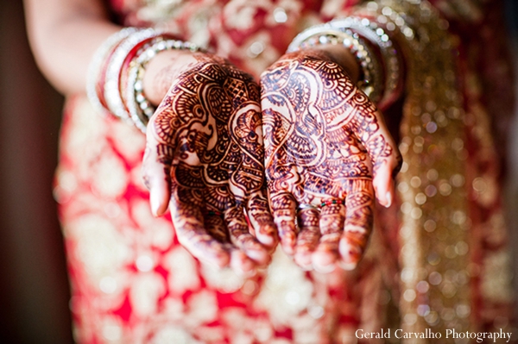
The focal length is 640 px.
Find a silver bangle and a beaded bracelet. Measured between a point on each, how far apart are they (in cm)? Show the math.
Silver bangle: pixel (136, 77), depth ≈ 45.0 cm
Beaded bracelet: pixel (350, 45), depth ≈ 46.5 cm
Gap in the image plane ≈ 15.4 cm
Depth gap = 46.5 − 45.0 = 1.5 cm
Total distance = √(gap in the image plane² + depth gap²) = √(15.4² + 1.5²) = 15.5 cm
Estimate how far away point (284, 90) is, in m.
0.41
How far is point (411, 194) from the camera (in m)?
0.53
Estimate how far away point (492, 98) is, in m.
0.56
